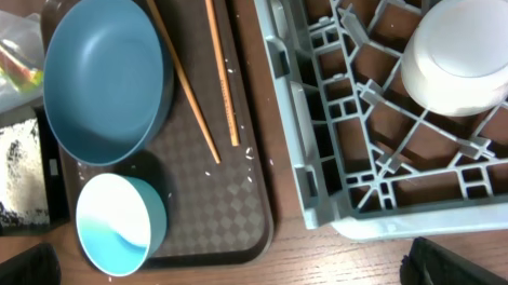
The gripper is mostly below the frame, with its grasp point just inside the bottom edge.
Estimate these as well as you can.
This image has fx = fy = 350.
The side of the gripper that the blue plate @ [107, 65] is on is the left.
The horizontal and vertical correction to target the white cup @ [472, 45] is fourteen centimetres right and four centimetres up.
Straight-line range from the fingertips to the black tray @ [213, 193]: thirty centimetres.
Measured along the approach axis, the fingertips are short of the white cup @ [472, 45] by thirteen centimetres.
